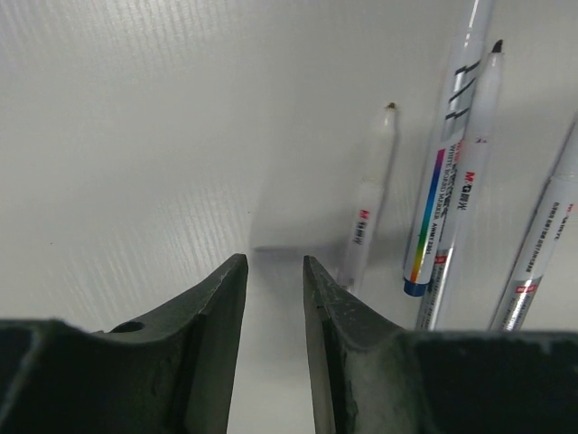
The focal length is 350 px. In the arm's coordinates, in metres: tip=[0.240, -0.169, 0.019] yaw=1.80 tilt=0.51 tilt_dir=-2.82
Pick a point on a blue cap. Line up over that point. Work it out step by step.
Blue cap: pixel (416, 289)
Spot straight below the gripper: (292, 254)
Offset right in the image: about 0.054 m
Offset up in the image: about -0.012 m
Image right, in the arm's axes = (cos(yaw), sin(yaw)) = (cos(1.80), sin(1.80)) = (-0.227, 0.974)
Image up, in the arm's axes = (-sin(yaw), cos(yaw)) = (-0.974, -0.227)
Move = offset right * image right + offset up * image up = 0.054 * (-0.227, 0.974) + (-0.012) * (-0.974, -0.227) = (-0.001, 0.055) m
Goal = tip + move = (0.240, -0.169) + (-0.001, 0.055) = (0.239, -0.114) m
Length of the move = sqrt((-0.001)^2 + 0.055^2) = 0.055 m
Lined up to begin with (within 0.02 m)? 0.055 >= 0.02, so no
